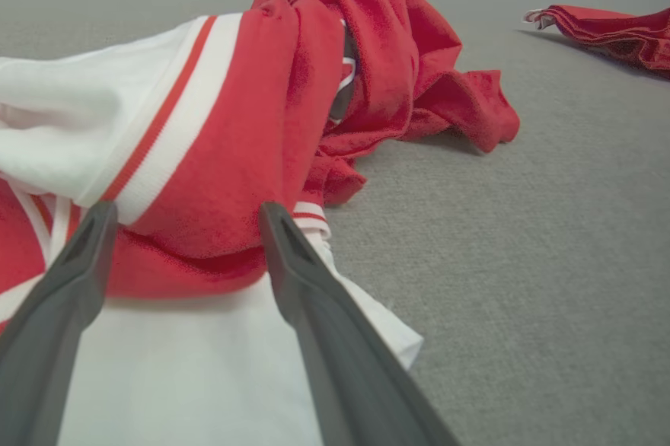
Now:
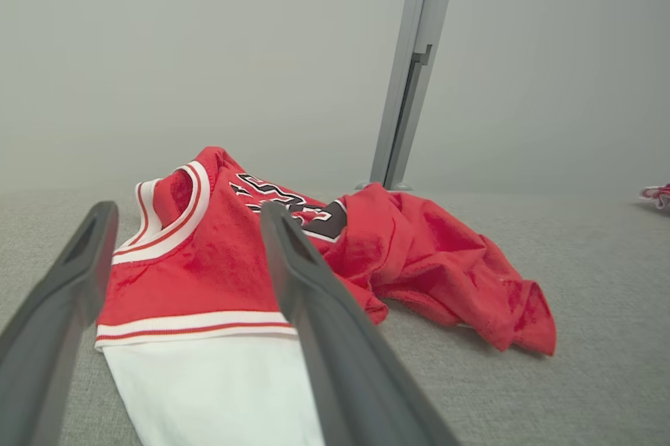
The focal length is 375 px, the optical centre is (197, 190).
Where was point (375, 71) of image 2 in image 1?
out of view
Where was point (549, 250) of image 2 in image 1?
hidden
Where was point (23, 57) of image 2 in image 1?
out of view
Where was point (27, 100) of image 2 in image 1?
out of view
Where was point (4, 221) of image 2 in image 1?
out of view
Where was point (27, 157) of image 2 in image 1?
out of view
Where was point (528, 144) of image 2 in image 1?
out of view
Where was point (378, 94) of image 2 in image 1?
out of view
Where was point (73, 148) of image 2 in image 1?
out of view
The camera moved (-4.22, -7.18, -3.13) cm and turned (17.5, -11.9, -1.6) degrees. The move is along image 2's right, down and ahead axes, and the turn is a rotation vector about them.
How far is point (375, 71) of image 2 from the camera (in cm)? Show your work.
Match in image 1: out of view, so can't triangulate
Depth by eye: about 64.7 cm
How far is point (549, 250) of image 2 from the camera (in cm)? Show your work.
Match in image 1: hidden, so can't triangulate
Depth by eye: about 31.5 cm
